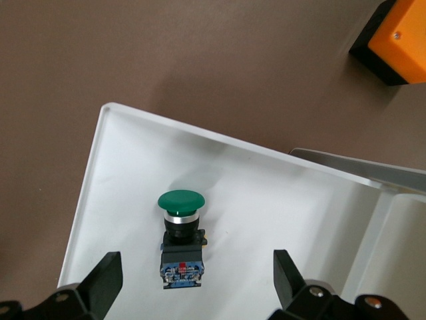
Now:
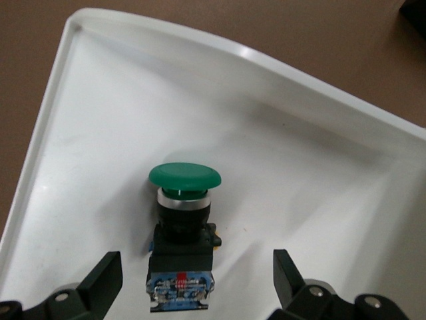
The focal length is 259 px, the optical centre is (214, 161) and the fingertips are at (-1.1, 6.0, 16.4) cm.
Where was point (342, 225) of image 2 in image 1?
[299, 225]
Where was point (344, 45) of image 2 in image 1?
[306, 83]
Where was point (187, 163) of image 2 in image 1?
[183, 190]
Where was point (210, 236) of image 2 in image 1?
[200, 238]
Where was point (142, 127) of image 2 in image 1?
[152, 167]
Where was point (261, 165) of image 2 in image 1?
[236, 186]
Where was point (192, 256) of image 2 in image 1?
[188, 252]
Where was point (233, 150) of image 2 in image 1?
[215, 177]
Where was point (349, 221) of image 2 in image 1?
[304, 222]
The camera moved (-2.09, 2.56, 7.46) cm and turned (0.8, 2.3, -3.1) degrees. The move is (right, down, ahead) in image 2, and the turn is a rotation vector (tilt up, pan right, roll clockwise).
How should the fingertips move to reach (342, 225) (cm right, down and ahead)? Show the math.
Same point in image 1: (299, 225)
Lens distortion: small
With the camera's turn undone = (299, 225) rotated by (-0.8, -2.3, 3.1) degrees = (284, 232)
Parallax in x = 284 - 342 = -58 px
Pixels from centre = 284 - 214 = 70 px
Depth = (focal length * move right - pixels from centre * move ahead) / parallax = (259 * (-2.09) - 70 * 7.46) / (-58) = (-541.31 - 522.2) / (-58) = -1063.51 / (-58) = 18.3 cm
Right of the camera = (x - centre x) * depth / focal length = (342 - 214) * 18.3 / 259 = 9.0 cm
Down from the camera = (y - centre y) * depth / focal length = (225 - 161) * 18.3 / 259 = 4.5 cm
Offset = (right, down, depth) - fingertips = (9.0, 4.5, 18.3) - (-1.1, 6.0, 16.4) = (10.1, -1.5, 1.9) cm
Between the fingers? no
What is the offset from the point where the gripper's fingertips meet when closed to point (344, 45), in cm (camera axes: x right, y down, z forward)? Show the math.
Same point in image 1: (306, 83)
Lens distortion: small
With the camera's turn undone = (306, 83) rotated by (-0.8, -2.3, 3.1) degrees = (298, 93)
Parallax in y = 93 - 45 = 48 px
Pixels from centre = 93 - 161 = -68 px
Depth = (focal length * move down - pixels from centre * move ahead) / parallax = (259 * 2.56 - (-68) * 7.46) / 48 = (663.04 - (-507.28)) / 48 = 1170.32 / 48 = 24.4 cm
Right of the camera ~ 12.4 cm
Down from the camera ~ -11.1 cm
Offset = (right, down, depth) - fingertips = (12.4, -11.1, 24.4) - (-1.1, 6.0, 16.4) = (13.5, -17.1, 8.0) cm
Between the fingers? no
